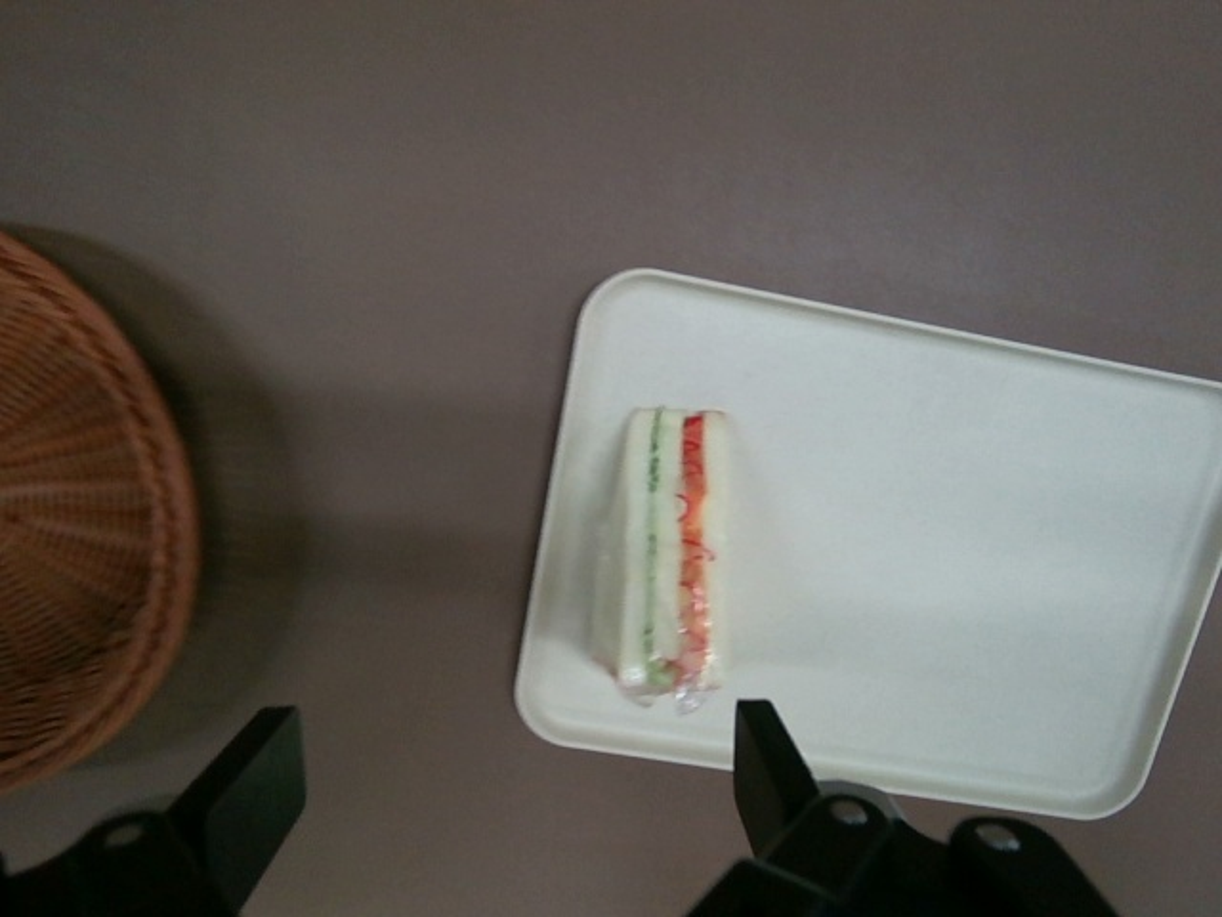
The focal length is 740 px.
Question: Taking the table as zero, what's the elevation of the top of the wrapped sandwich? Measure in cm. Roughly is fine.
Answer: 10

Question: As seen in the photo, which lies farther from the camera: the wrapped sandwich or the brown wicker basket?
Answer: brown wicker basket

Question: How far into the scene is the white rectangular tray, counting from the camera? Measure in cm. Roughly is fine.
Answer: 42

